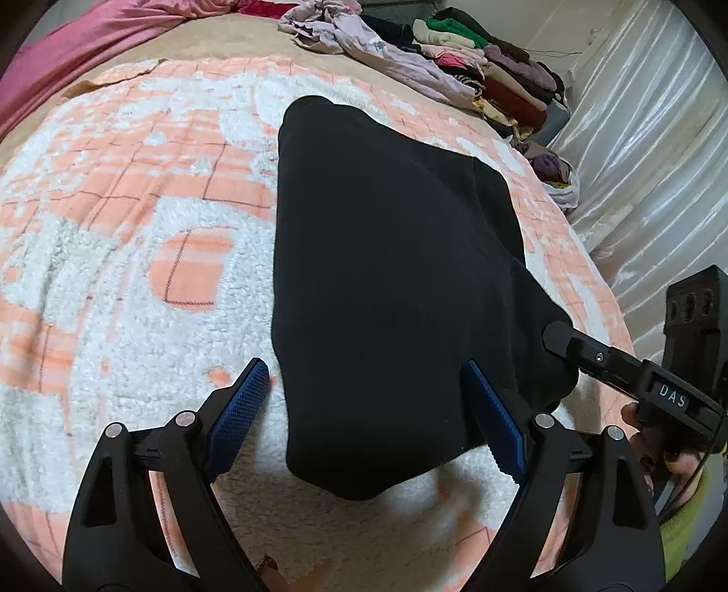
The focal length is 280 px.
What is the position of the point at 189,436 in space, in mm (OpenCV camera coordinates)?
(-49, 41, 61)

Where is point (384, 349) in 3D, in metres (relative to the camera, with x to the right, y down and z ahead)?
(0.008, 0.022, 0.102)

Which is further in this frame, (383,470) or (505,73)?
(505,73)

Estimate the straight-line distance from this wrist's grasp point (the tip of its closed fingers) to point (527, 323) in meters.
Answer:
0.10

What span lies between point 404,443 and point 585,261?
1.771ft

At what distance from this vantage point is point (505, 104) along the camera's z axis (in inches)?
49.14

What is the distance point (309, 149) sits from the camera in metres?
0.15

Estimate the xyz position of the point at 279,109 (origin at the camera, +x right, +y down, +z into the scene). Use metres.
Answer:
(-0.094, -0.201, 0.256)

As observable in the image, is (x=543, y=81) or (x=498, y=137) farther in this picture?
(x=543, y=81)

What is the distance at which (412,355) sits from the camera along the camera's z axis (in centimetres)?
10.5

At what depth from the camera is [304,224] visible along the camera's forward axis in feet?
0.42

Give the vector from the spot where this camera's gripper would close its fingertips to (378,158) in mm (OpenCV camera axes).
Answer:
(9, -112, 23)

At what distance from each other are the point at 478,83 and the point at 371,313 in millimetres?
1658

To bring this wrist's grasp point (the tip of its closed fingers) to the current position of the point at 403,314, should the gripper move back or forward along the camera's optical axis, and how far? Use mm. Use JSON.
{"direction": "back", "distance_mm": 21}

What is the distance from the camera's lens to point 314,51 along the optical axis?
0.50 m

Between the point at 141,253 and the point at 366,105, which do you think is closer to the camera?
the point at 141,253

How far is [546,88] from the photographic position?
1148 mm

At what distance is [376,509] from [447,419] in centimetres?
6.0

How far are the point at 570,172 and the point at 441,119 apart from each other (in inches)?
51.77

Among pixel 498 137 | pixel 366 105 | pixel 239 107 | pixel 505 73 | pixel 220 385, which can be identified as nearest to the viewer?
pixel 220 385

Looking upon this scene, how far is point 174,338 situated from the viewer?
0.11 metres

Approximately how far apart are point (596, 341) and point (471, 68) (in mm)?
1637

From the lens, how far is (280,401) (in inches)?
4.66

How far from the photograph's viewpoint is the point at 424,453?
8.8cm

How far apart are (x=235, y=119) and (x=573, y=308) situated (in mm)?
441

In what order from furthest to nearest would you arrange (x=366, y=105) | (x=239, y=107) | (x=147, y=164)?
(x=366, y=105) > (x=239, y=107) > (x=147, y=164)

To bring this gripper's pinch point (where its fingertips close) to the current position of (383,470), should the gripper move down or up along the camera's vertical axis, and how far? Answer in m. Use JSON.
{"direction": "down", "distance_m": 0.029}
